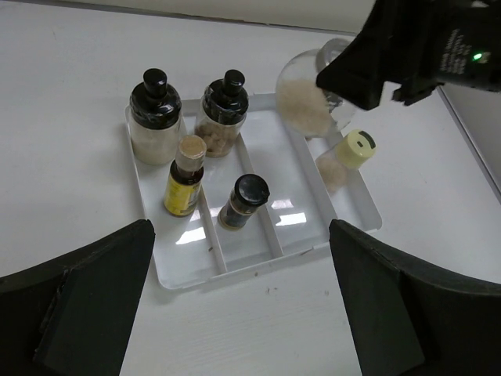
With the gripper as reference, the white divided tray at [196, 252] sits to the left.
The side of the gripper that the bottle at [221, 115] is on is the left.
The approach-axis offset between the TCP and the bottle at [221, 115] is 233 millimetres.
